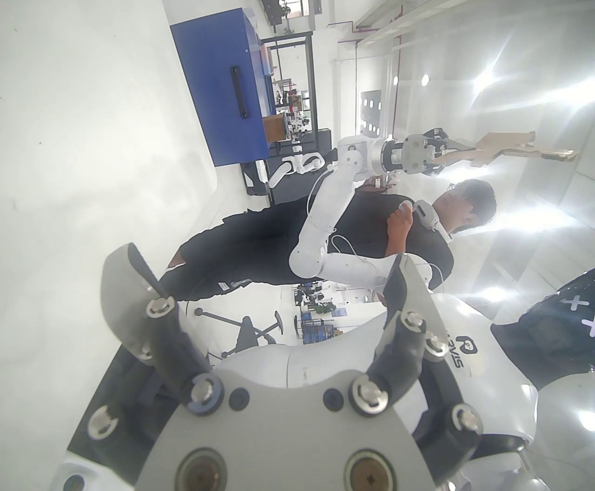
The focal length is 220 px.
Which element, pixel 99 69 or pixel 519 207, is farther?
pixel 519 207

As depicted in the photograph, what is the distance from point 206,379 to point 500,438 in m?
0.479

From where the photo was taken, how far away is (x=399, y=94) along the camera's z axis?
623.1 cm

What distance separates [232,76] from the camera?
62.5cm

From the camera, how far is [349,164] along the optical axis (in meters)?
0.522

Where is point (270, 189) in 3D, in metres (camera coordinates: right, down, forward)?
(-0.330, -0.995, 3.961)

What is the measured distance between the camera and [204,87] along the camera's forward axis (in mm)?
641

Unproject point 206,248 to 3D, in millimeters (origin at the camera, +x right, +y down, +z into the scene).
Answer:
(-376, 16, 1016)

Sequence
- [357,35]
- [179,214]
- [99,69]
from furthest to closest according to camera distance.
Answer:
[357,35]
[179,214]
[99,69]

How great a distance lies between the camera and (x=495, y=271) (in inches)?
159.37

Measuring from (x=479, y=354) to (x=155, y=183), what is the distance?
2.034 feet

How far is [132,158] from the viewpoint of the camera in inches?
13.15

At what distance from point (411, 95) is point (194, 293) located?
24.707ft

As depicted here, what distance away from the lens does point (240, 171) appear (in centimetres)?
341.4

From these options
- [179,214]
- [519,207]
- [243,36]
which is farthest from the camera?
[519,207]

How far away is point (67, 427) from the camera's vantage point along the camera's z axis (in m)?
0.191

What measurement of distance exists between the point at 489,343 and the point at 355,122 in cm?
773.2

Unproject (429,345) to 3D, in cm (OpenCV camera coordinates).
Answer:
(5.0, 3.6, 7.8)

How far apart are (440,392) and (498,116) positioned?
6042 mm

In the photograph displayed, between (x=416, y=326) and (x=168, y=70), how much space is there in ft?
2.054

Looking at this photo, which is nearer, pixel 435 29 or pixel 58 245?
pixel 58 245

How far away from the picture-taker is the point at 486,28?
379.7 centimetres

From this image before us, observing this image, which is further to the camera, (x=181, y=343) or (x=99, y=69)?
(x=99, y=69)
